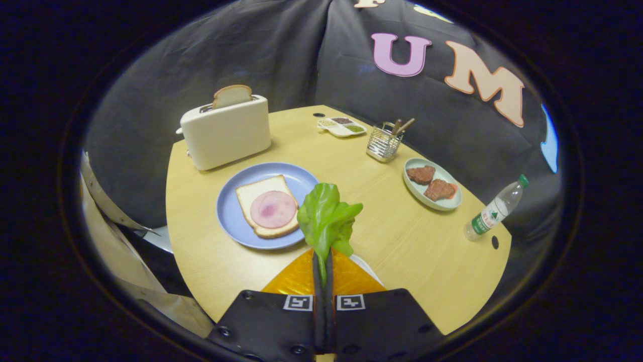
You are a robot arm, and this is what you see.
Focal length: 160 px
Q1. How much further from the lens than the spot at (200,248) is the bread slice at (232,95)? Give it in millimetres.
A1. About 45 mm.

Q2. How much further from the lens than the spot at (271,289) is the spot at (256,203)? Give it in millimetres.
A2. About 187 mm.

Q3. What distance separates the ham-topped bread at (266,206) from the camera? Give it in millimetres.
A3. It's about 263 mm away.

